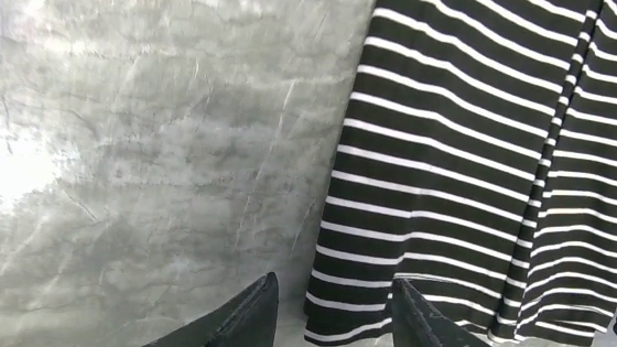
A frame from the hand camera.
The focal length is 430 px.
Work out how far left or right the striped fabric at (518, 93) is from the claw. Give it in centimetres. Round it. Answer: Should be 8 cm right.
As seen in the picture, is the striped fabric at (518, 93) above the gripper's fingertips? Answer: Yes.
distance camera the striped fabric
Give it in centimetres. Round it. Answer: Roughly 19 cm.
